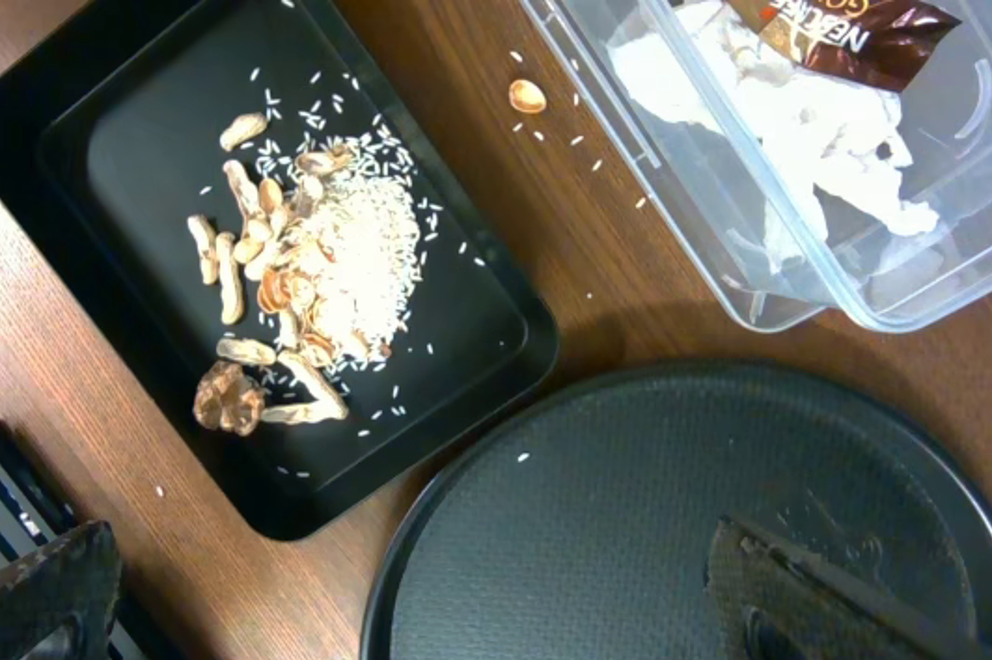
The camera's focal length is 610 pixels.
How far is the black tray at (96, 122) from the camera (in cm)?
31.6
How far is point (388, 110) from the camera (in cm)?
31.5
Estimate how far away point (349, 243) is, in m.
0.326
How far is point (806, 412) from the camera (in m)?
0.327
